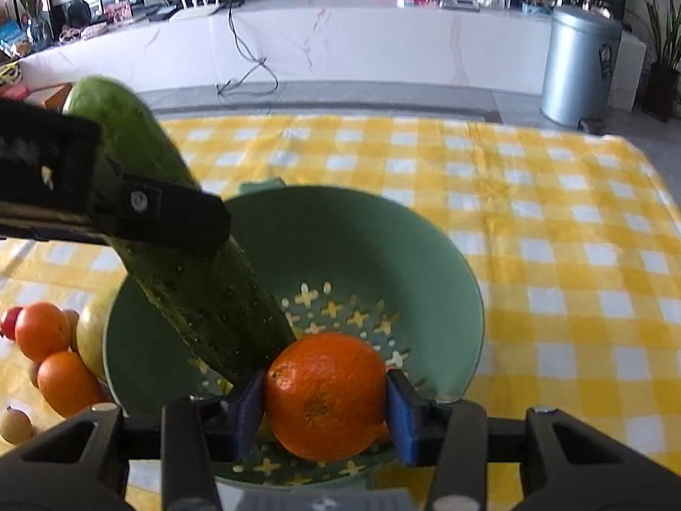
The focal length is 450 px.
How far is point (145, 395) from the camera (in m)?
0.212
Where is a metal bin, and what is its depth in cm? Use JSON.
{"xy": [578, 60], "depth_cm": 116.8}
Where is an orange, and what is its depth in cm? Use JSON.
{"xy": [325, 394], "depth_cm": 11.9}
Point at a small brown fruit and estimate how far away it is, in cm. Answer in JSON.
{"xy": [15, 424], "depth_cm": 24.0}
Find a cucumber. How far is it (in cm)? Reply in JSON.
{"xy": [207, 282], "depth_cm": 14.7}
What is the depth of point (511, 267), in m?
0.337
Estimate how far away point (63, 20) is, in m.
1.818
